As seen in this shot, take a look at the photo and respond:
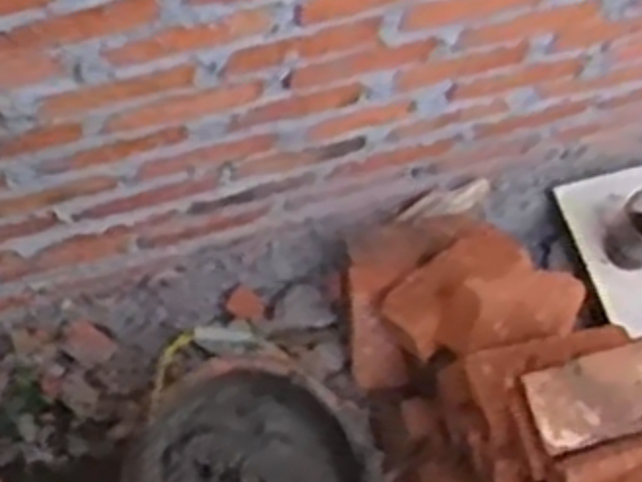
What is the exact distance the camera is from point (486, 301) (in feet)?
4.362

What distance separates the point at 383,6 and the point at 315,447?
455 millimetres

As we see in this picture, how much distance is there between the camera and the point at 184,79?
3.625ft

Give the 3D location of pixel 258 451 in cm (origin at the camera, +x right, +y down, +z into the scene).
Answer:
(-6.3, 21.4, 126.8)

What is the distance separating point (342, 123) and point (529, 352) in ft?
0.985

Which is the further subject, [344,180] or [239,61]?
[344,180]

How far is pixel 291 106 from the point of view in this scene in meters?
1.219

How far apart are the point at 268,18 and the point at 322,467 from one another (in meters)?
0.477

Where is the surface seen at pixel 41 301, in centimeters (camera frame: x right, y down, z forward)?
(-32.4, 7.0, 143.4)

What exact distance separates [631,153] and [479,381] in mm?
508

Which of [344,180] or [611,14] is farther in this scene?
[344,180]

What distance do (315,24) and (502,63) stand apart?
276 millimetres

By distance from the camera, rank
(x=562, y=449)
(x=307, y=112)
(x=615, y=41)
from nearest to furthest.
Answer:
(x=562, y=449) → (x=307, y=112) → (x=615, y=41)

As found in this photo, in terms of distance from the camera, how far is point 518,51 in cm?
129.1

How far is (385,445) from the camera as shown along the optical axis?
57.72 inches

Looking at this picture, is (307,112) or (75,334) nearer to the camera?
(307,112)

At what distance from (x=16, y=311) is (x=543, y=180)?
0.657 m

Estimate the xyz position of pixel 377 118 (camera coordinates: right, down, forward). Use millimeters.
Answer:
(58, -127, 1313)

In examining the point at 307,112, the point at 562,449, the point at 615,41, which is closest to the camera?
the point at 562,449

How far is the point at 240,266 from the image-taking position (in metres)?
1.506

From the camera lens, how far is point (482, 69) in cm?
129.1

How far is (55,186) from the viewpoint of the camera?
1198mm

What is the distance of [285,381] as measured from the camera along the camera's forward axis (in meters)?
1.309
